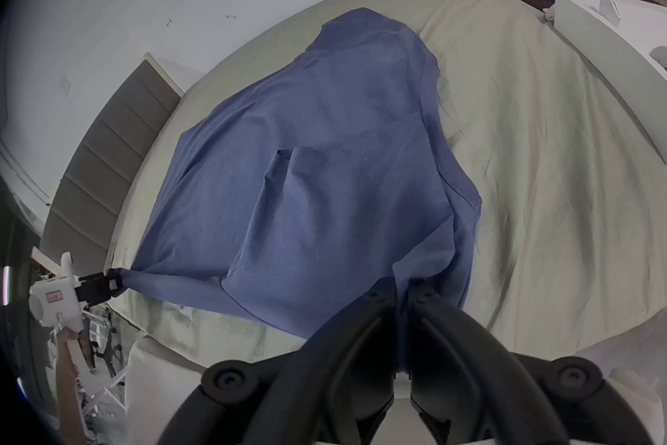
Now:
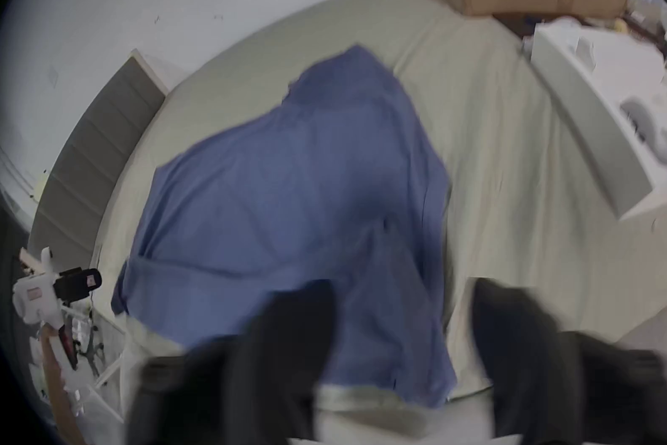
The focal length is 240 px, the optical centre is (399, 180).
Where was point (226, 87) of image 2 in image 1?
[242, 77]
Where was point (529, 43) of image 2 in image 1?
[550, 11]
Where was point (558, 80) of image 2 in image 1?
[585, 38]
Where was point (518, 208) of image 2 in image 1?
[569, 152]
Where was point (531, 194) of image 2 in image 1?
[579, 139]
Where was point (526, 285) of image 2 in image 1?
[592, 229]
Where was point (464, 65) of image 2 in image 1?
[489, 31]
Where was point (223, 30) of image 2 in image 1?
[236, 29]
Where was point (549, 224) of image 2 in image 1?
[603, 167]
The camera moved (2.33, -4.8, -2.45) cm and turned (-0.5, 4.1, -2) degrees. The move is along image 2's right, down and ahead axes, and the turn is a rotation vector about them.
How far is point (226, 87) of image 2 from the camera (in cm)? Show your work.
In image 1: (242, 77)
Lens distortion: too large to triangulate
Estimated depth: about 53.1 cm
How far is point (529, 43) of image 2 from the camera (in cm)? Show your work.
In image 1: (550, 11)
Lens distortion: too large to triangulate
Estimated depth: about 32.4 cm
